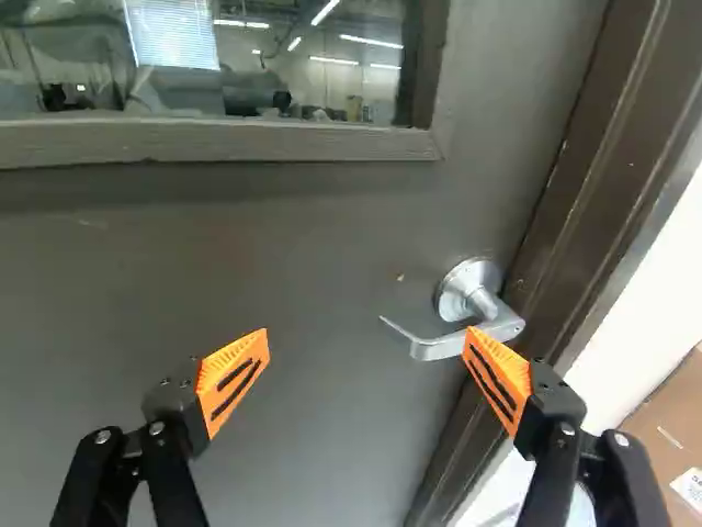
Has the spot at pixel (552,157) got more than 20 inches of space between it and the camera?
No
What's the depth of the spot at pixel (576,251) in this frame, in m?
0.255
